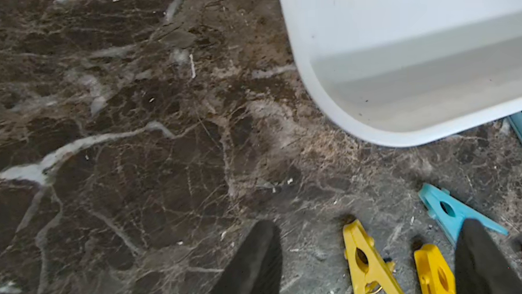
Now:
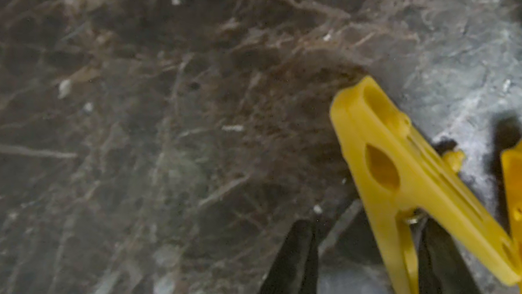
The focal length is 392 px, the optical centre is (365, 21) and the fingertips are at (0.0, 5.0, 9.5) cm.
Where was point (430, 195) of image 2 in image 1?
[381, 275]
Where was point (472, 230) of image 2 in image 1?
out of view
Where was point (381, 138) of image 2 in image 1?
[362, 245]
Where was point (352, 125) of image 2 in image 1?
[352, 239]
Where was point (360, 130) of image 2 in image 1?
[355, 241]
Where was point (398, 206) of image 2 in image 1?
[366, 281]
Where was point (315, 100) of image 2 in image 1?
[330, 233]
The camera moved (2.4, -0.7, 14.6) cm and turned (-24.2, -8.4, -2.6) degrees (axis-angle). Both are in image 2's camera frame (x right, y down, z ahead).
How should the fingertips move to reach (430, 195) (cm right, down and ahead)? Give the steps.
Match in image 1: (381, 275)
Lens distortion: small, but non-square pixels can throw off triangulation
Depth by eye: about 8.5 cm
Right of the camera: about 1.4 cm
Down from the camera: about 3.5 cm
Offset = (right, down, depth) - fingertips = (1.4, 3.5, 8.5) - (0.0, 5.0, 9.5) = (1.4, -1.5, -1.0) cm
Between the fingers? no
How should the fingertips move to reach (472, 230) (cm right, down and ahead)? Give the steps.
Match in image 1: out of view, so can't triangulate
Depth by eye: about 8.8 cm
Right of the camera: about 2.4 cm
Down from the camera: about 4.4 cm
Offset = (right, down, depth) - fingertips = (2.4, 4.4, 8.8) - (0.0, 5.0, 9.5) = (2.4, -0.6, -0.7) cm
Between the fingers? maybe
